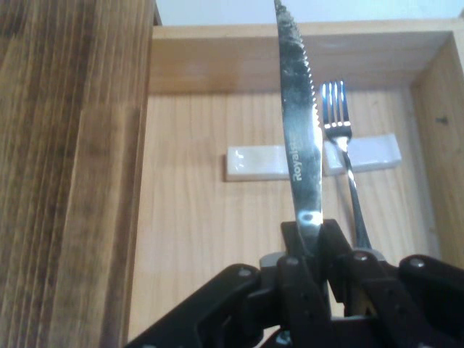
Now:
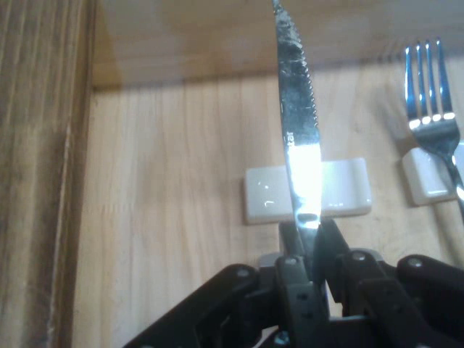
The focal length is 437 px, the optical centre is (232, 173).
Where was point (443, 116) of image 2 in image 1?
[343, 123]
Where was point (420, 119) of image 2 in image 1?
[330, 124]
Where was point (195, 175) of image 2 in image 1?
[195, 151]
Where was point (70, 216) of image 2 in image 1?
[140, 152]
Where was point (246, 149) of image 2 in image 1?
[228, 137]
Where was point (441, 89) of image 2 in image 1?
[343, 107]
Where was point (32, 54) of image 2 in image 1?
[119, 68]
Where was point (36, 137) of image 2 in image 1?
[123, 111]
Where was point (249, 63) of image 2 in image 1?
[233, 85]
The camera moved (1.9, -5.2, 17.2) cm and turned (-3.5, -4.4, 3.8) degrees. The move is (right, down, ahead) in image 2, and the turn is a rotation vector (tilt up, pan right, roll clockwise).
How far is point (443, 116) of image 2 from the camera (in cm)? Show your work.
In image 1: (343, 123)
Lens distortion: small
With the camera's turn undone = (343, 123) rotated by (3.5, 4.4, -3.8) degrees = (376, 86)
Shift in x = 376 − 443 = -67 px
Pixels from centre = 376 − 232 = 144 px
Depth = (focal length × move right − pixels from centre × move ahead) ÷ shift = (437 × 1.9 − 144 × 17.2) ÷ (-67) = (830.3 − 2476.8) ÷ (-67) = -1646.5 ÷ (-67) = 24.6 cm
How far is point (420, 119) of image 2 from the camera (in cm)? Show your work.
In image 1: (330, 124)
Lens distortion: small
With the camera's turn undone = (330, 124) rotated by (3.5, 4.4, -3.8) degrees = (363, 88)
Shift in x = 363 − 420 = -57 px
Pixels from centre = 363 − 232 = 131 px
Depth = (focal length × move right − pixels from centre × move ahead) ÷ shift = (437 × 1.9 − 131 × 17.2) ÷ (-57) = (830.3 − 2253.2) ÷ (-57) = -1422.9 ÷ (-57) = 25.0 cm
